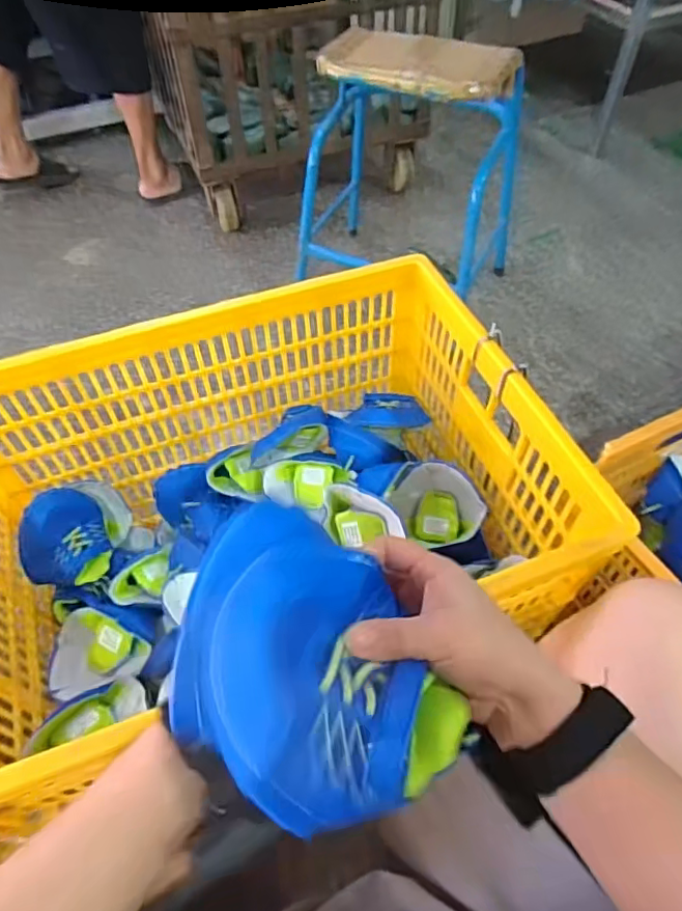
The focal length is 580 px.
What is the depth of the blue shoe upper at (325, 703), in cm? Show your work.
Edge pixels: (204, 554), (453, 763)
Physical size ≈ 16.2 cm
Size in pixels = √((453 - 204)² + (763 - 554)²) = 325 px
Distance = focal length × physical size / size in pixels = 580 × 16.2 / 325 = 28.9 cm
